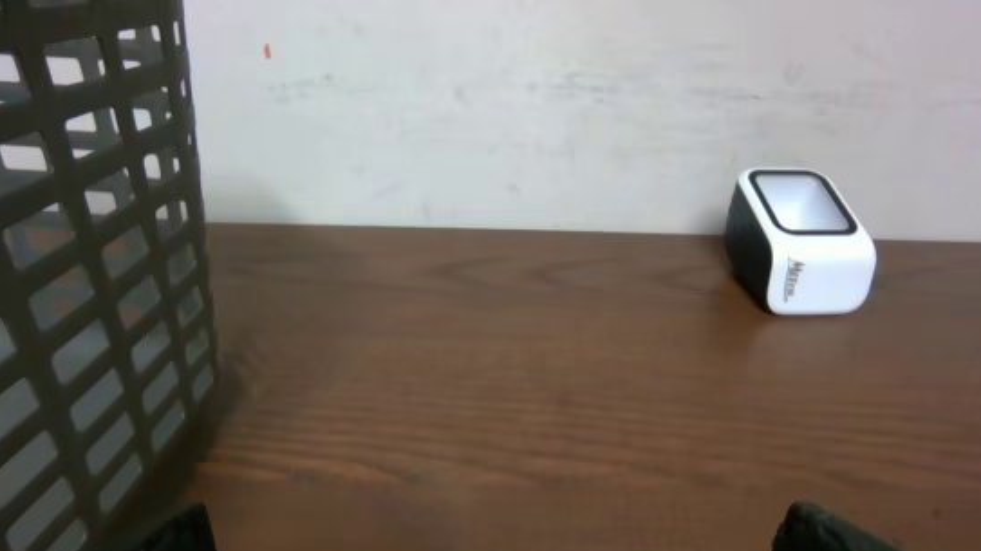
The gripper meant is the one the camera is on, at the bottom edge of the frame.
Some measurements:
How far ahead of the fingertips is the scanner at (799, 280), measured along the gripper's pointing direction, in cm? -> The scanner at (799, 280): 35.6 centimeters.
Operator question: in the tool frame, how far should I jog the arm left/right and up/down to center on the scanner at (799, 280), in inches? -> Move the gripper 9.5 inches right and 3.8 inches down.
